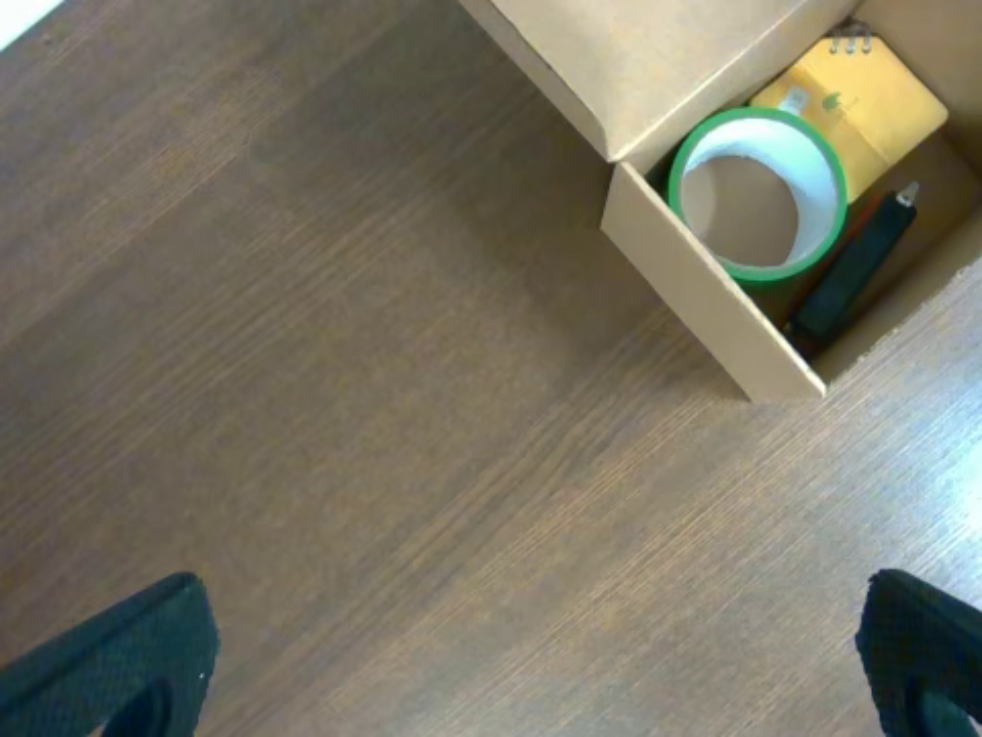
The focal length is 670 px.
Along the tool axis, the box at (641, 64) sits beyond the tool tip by 245 mm.
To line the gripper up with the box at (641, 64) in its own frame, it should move 41 mm to the right and 65 mm up.
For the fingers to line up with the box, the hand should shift 41 mm to the right.
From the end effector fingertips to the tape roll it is 322 mm.
